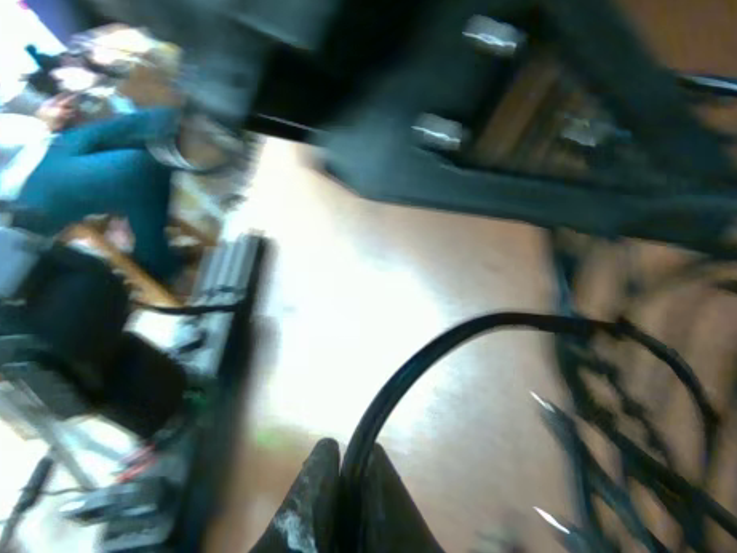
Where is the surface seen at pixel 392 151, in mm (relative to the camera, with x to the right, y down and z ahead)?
(5, -27, 112)

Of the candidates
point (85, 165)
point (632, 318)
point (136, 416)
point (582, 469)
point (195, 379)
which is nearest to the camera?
point (582, 469)

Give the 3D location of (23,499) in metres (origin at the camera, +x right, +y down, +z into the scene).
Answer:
(-1.363, 0.881, 1.995)

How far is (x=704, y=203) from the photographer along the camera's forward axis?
0.357 feet

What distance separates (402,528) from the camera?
6.3cm

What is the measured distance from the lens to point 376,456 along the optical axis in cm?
8.5

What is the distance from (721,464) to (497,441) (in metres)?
0.094

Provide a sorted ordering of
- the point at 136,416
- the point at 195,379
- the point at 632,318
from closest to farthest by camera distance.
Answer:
the point at 632,318 → the point at 136,416 → the point at 195,379

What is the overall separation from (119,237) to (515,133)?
5.250 feet

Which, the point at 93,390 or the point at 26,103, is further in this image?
the point at 26,103

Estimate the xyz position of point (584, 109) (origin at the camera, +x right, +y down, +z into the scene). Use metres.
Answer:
(0.045, -0.035, 0.108)

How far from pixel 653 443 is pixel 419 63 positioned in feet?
0.651

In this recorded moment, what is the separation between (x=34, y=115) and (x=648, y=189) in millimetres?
2184

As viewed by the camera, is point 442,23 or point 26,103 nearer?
point 442,23

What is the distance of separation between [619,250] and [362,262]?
0.191m

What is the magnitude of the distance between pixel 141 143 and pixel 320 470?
68.28 inches

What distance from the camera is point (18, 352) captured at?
277 millimetres

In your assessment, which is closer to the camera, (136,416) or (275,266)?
(136,416)

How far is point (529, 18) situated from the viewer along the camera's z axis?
0.343 feet

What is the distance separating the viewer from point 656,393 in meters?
0.236

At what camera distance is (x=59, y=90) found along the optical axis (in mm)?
1838

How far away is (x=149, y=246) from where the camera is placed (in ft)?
5.050

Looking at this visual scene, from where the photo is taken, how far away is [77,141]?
1525mm
